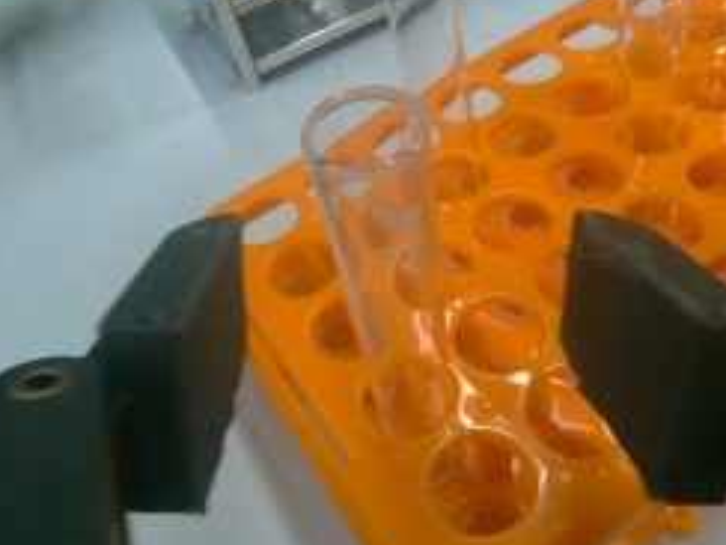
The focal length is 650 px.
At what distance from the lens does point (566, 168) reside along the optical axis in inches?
6.33

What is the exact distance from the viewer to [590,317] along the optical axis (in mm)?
92

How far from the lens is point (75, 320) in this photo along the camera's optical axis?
0.231m

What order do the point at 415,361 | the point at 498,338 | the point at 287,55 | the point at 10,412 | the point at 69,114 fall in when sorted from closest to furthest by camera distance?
the point at 10,412
the point at 415,361
the point at 498,338
the point at 287,55
the point at 69,114

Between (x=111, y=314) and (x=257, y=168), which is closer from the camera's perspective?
(x=111, y=314)

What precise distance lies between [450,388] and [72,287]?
0.573 feet

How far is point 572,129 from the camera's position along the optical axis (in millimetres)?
167

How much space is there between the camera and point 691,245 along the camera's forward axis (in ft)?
0.460

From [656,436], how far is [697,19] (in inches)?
6.16

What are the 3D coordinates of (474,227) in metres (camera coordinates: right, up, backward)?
(0.026, 0.011, -0.152)

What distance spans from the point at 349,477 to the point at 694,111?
0.124 m

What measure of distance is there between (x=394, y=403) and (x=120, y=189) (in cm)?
20.2

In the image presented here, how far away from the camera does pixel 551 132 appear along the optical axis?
0.169m

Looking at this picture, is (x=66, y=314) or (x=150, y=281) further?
(x=66, y=314)

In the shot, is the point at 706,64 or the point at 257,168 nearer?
the point at 706,64

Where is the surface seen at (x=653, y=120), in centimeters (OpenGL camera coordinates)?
(7.4, 3.9, -16.4)

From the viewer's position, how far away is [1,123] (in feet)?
1.114

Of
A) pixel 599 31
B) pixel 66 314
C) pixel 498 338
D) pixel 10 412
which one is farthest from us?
pixel 66 314

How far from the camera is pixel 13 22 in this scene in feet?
1.401

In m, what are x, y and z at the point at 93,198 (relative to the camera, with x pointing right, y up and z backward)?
(-0.116, 0.032, -0.278)

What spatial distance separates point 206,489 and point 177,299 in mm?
24

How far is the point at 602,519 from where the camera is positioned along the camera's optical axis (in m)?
0.108

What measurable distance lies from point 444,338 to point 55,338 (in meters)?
0.166
